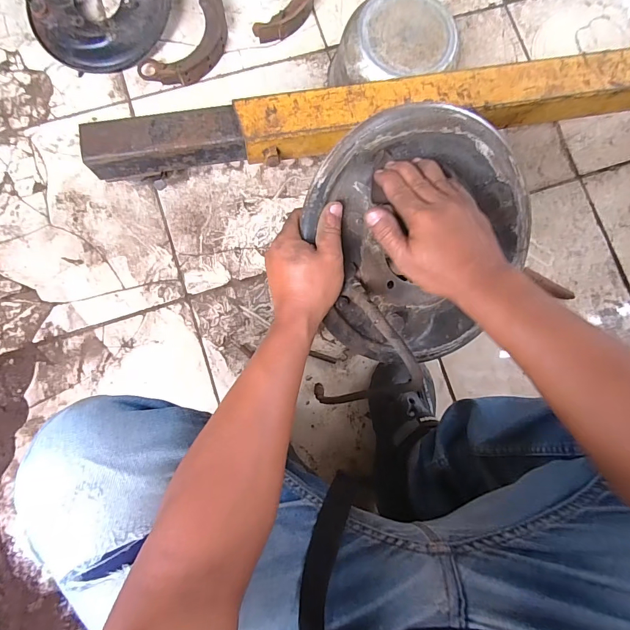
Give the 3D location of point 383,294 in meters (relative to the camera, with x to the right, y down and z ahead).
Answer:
(0.074, -0.024, 0.420)

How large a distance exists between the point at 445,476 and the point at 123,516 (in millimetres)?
393

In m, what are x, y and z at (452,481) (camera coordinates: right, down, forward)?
(0.175, 0.212, 0.506)

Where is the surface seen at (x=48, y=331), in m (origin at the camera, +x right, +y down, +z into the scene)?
(-0.471, 0.028, 0.649)

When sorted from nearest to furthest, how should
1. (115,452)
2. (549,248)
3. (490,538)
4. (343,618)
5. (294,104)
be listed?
(115,452), (343,618), (490,538), (294,104), (549,248)

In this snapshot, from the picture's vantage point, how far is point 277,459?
0.298 meters

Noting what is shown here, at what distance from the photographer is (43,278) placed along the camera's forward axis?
25.65 inches

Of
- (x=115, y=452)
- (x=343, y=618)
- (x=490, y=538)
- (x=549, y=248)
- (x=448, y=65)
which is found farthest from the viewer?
(x=549, y=248)

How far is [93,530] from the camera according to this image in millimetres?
266

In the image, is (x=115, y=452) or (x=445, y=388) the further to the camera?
(x=445, y=388)

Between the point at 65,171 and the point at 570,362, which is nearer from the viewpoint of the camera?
the point at 570,362

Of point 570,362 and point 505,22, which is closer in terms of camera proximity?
point 570,362

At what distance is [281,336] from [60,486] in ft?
0.634

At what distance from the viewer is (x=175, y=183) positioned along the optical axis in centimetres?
68.6

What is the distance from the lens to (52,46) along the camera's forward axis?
2.196 feet

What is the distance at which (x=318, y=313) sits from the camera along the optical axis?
350mm

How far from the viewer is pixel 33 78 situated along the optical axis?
0.674m

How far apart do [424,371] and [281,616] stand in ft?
1.459

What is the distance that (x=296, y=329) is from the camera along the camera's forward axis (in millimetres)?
332

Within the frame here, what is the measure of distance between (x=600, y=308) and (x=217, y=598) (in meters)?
0.815

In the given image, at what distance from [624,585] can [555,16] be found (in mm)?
989

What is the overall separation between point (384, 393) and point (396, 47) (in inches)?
22.54

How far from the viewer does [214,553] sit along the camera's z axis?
242mm
